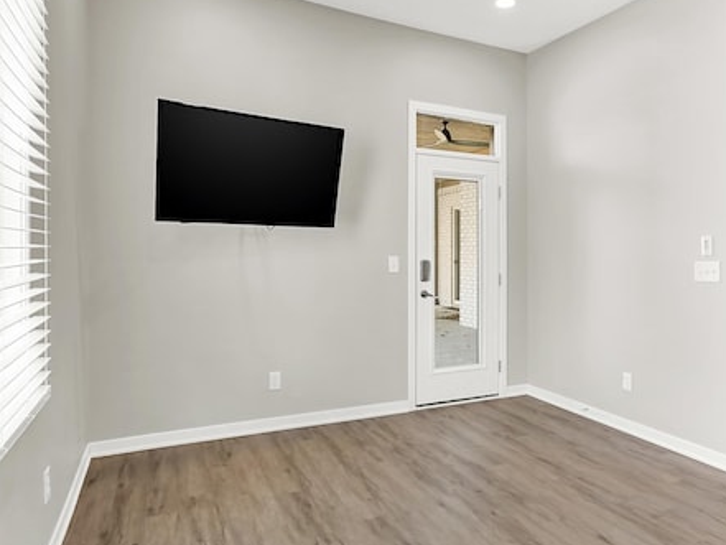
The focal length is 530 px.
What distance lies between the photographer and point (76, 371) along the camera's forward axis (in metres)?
3.12

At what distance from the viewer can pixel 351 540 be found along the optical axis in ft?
8.15

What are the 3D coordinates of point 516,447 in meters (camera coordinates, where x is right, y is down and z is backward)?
(1.03, 1.16, -3.52)

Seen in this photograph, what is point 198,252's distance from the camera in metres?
3.70

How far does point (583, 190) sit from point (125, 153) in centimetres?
332

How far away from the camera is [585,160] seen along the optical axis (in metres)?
4.09

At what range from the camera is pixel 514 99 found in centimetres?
468

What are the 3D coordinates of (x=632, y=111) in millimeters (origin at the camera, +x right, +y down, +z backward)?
(1944, -1161, -3611)

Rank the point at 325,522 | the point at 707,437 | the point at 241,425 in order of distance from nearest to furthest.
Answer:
1. the point at 325,522
2. the point at 707,437
3. the point at 241,425

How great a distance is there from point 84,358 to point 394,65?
299cm

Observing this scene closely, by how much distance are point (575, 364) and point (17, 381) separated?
3.72m

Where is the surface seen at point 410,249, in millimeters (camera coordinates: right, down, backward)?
(396, -190, -4299)

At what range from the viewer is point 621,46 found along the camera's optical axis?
3696 mm

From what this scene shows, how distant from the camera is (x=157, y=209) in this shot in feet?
10.8

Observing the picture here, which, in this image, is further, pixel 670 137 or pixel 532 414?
pixel 532 414

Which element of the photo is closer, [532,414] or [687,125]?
[687,125]

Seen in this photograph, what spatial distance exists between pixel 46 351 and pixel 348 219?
89.1 inches

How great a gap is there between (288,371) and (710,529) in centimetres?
270

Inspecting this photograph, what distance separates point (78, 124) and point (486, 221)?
307 cm

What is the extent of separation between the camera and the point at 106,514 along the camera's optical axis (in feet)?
9.23

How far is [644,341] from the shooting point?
11.7 ft

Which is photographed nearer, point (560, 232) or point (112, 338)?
point (112, 338)

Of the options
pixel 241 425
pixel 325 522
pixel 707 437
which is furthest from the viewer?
pixel 241 425
